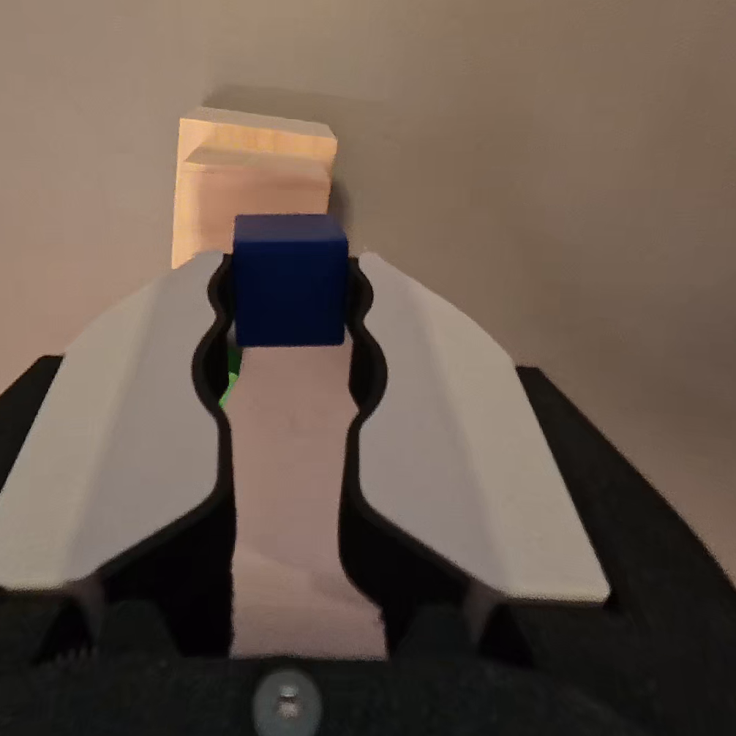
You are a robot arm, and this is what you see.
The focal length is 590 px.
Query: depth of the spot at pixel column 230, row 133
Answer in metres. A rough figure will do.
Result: 0.17 metres.
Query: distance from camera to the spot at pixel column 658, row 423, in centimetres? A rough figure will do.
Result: 31 centimetres.
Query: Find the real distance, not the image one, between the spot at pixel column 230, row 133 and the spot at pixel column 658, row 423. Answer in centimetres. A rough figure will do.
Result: 25 centimetres.
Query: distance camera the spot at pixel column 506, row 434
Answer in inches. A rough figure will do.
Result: 3 inches.
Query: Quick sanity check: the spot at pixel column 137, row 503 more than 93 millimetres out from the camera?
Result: No.
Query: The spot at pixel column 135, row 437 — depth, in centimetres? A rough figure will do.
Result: 8 centimetres.
